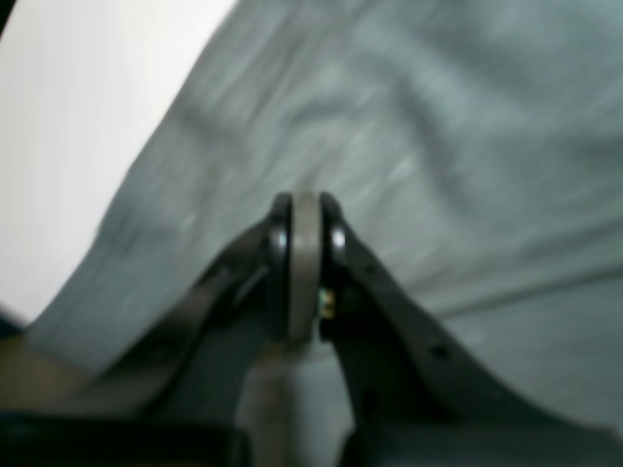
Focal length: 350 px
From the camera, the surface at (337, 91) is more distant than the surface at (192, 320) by 84 mm.
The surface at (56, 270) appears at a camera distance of 172 mm.
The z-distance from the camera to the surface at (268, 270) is 93 mm.
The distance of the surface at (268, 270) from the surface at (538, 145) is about 115 mm.
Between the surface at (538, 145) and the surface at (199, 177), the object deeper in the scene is the surface at (199, 177).
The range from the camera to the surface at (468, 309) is 138 mm.
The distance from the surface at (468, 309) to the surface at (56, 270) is 193 mm.
